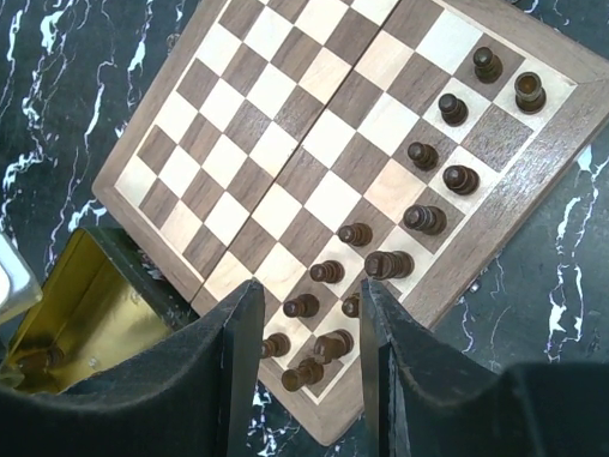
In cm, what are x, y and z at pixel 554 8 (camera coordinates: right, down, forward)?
(15.3, -13.4, 30.7)

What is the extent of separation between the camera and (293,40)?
14.27 inches

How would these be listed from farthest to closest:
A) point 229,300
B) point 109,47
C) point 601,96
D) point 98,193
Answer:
point 109,47, point 98,193, point 601,96, point 229,300

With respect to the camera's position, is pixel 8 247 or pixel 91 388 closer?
pixel 91 388

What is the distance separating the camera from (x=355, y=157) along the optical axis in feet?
1.103

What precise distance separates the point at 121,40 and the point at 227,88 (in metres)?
0.152

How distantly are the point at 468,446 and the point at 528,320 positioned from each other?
285 mm

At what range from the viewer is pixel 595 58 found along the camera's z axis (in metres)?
0.274

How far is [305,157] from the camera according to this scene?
1.159 feet

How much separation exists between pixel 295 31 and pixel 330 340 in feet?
0.690

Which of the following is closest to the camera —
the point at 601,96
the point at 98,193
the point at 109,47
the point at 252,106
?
the point at 601,96

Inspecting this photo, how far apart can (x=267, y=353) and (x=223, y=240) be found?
0.090 metres

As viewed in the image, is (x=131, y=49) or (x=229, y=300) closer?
(x=229, y=300)

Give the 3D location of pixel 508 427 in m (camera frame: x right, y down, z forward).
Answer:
(0.016, 0.015, 0.039)

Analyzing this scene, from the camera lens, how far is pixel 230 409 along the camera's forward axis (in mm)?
108

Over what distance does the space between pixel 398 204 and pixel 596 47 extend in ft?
0.487

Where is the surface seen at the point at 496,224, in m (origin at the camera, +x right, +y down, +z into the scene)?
(0.111, -0.002, 0.294)

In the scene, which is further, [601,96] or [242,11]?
[242,11]

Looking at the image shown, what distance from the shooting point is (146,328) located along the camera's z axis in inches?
17.28

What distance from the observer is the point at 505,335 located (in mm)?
312

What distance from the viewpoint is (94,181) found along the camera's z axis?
44.6 centimetres

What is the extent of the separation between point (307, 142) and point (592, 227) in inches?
7.30

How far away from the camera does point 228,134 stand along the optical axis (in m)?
0.384
